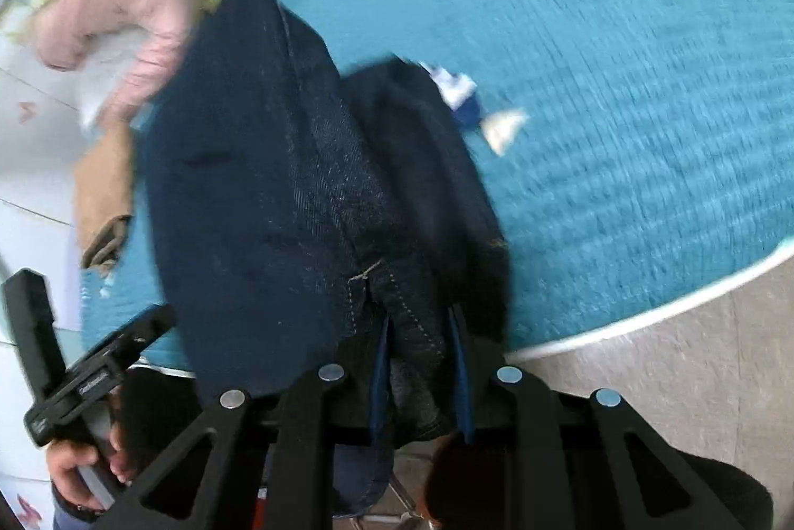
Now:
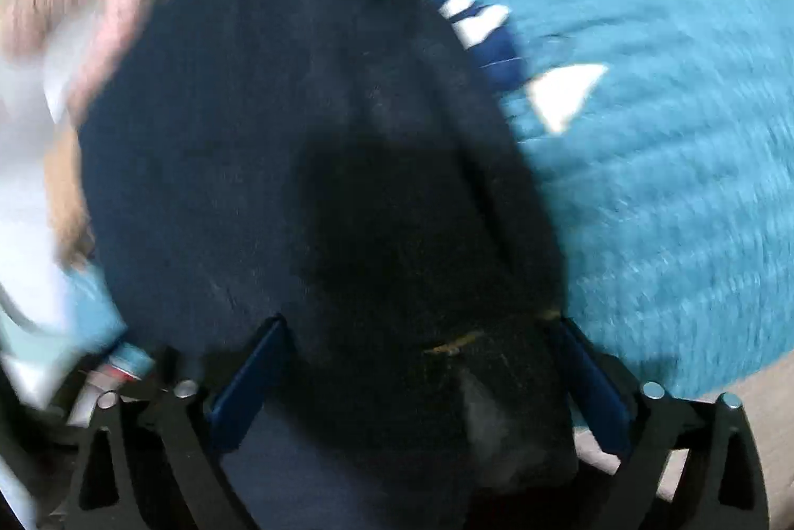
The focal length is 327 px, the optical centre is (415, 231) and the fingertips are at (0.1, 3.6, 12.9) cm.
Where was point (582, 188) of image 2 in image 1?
[508, 184]
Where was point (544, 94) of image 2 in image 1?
[488, 131]
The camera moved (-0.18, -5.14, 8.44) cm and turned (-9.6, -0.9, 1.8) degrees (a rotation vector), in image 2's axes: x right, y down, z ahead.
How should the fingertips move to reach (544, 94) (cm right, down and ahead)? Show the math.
In image 1: (488, 131)
Lens distortion: too large to triangulate
Estimated depth ≈ 12.4 cm
Right of the camera ≈ 5.5 cm
Down from the camera ≈ -5.9 cm
Offset = (right, down, depth) − fingertips = (5.5, -5.9, 12.4) − (0.1, 3.6, 12.9) = (5.4, -9.5, -0.5) cm
Is that point where the fingertips would close? no
